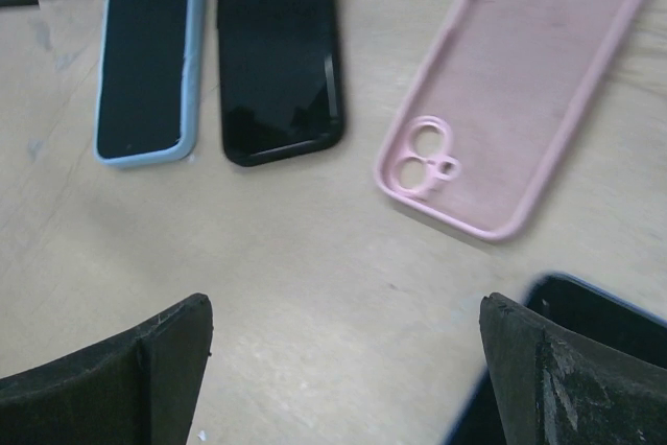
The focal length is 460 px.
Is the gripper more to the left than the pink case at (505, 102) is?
yes

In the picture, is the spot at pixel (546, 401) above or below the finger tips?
below

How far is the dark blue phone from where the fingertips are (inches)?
4.4

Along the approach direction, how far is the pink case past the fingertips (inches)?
4.3

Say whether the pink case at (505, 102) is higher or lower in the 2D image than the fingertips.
higher

